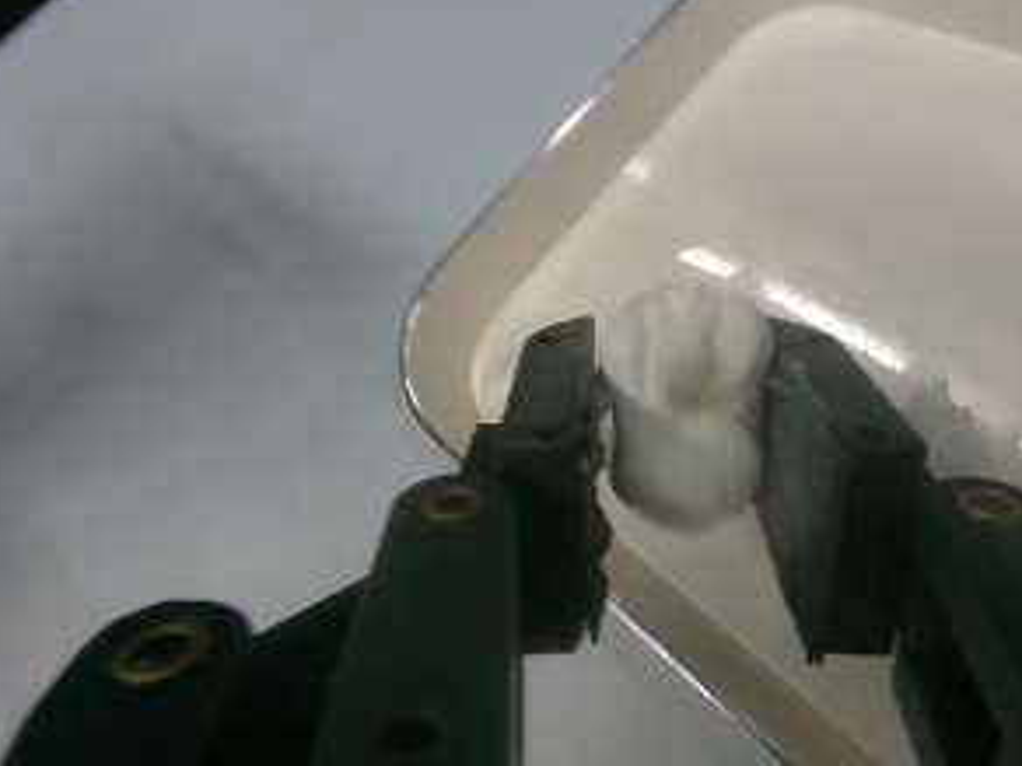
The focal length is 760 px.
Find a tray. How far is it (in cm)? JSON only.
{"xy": [561, 152], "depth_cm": 17.6}
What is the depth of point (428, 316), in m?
0.167
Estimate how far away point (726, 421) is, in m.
0.092
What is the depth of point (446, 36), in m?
0.241
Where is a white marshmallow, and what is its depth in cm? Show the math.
Position in the image: (684, 435)
Edge pixels: (686, 285), (686, 526)
Size in the image = 526 − 285 = 241 px
Real size ≈ 3.0 cm
Distance from the camera = focal length × real size / size in the image = 760 × 3.0 / 241 = 9.5 cm
